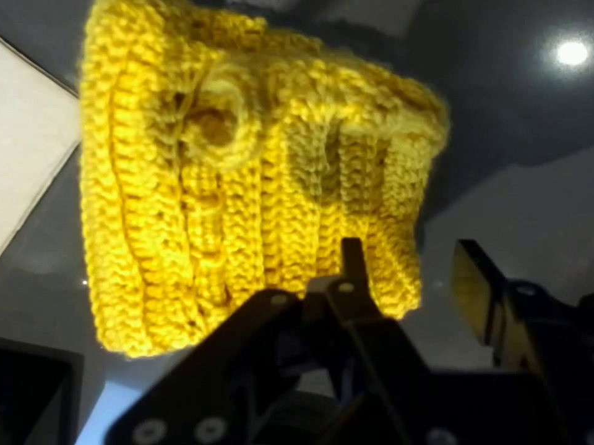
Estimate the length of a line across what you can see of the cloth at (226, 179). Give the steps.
Actual span ≈ 13.4 cm
Edges: (80, 179), (427, 179)
Apparent span = 427 - 80 = 347 px
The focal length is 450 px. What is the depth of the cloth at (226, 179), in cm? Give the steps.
Depth = focal length · actual span / apparent span = 450 · 13.4 / 347 = 17.4 cm
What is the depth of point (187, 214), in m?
0.17
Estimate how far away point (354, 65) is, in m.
0.17
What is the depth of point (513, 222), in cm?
25.0
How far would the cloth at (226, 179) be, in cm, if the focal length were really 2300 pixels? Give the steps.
Depth = focal length · actual span / apparent span = 2300 · 13.4 / 347 = 88.8 cm
